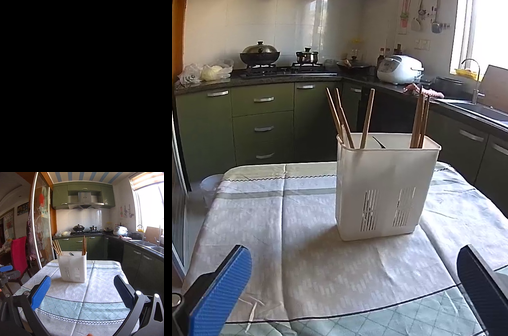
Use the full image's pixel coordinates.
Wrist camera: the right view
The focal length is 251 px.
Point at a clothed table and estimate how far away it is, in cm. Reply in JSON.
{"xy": [314, 278], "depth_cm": 31.5}
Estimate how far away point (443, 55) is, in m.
1.634
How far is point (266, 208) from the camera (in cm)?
44.1
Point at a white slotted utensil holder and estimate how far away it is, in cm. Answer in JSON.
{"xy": [386, 189], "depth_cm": 34.9}
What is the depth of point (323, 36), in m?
2.105
